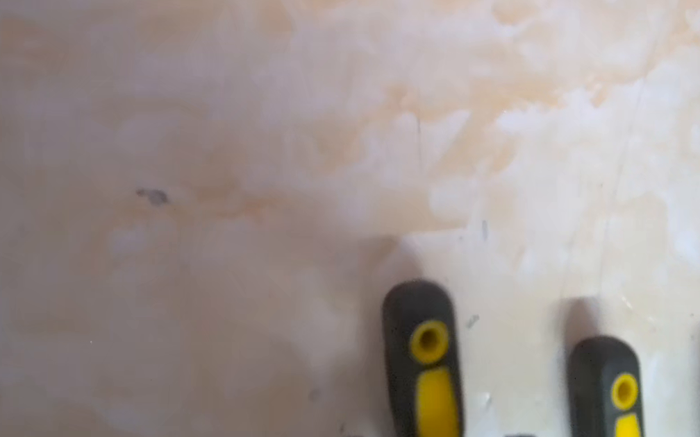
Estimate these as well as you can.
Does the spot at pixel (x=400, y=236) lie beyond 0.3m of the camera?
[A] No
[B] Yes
A
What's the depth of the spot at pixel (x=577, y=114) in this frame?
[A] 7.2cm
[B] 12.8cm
B
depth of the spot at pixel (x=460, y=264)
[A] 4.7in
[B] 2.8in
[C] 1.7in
A
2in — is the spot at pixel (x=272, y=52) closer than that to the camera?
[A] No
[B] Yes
A
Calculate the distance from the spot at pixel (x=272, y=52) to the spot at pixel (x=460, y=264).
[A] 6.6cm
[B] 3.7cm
A
